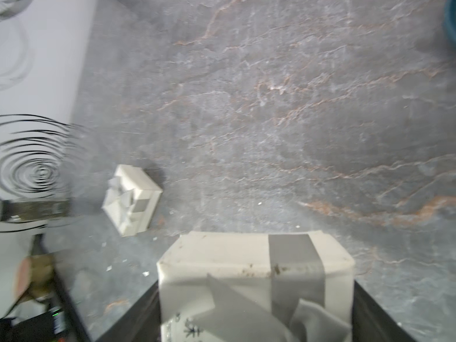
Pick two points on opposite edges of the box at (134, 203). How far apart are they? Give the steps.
Actual size ≈ 7.8 cm
Edges: (106, 192), (153, 211)
Apparent size = √((153 - 106)² + (211 - 192)²) = 51 px
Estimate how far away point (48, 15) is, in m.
0.50
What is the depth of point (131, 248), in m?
0.33
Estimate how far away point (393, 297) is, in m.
0.15
